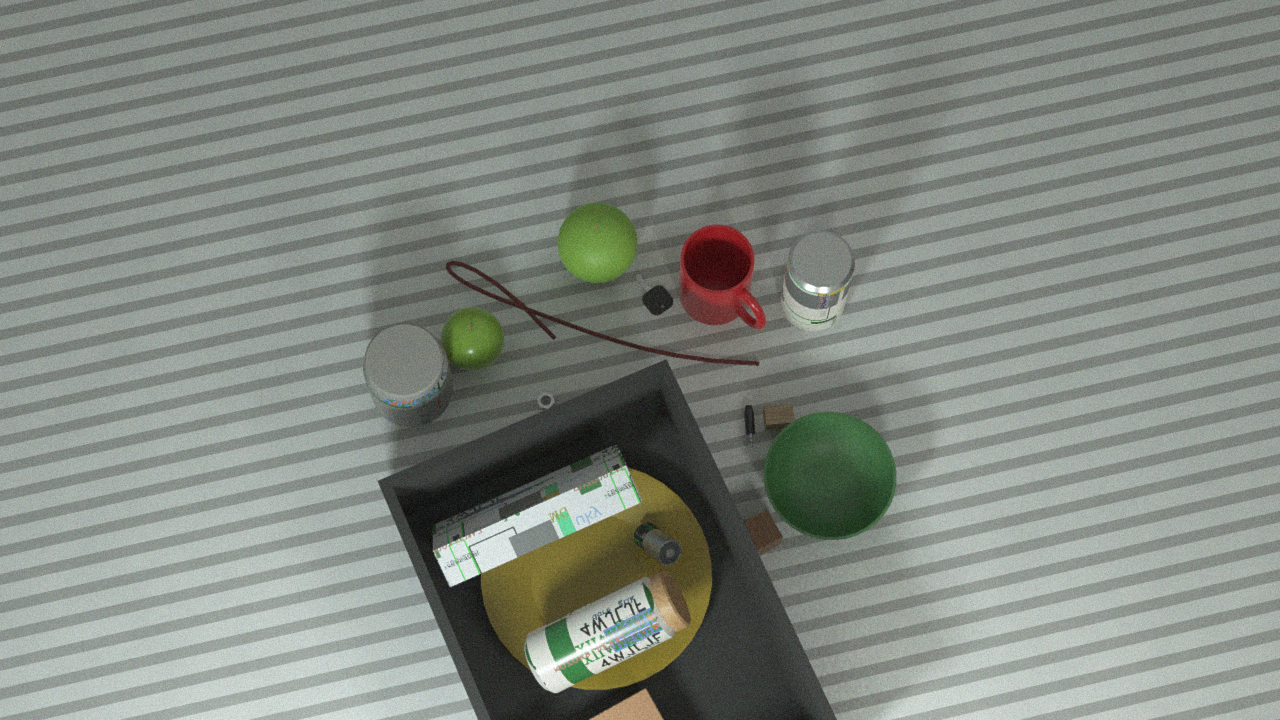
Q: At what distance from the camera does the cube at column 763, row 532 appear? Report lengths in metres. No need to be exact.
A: 2.1
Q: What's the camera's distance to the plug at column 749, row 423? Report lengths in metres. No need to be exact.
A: 2.2
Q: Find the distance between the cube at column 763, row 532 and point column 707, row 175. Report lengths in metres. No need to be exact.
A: 0.4
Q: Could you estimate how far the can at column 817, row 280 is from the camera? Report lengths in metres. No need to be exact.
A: 2.1
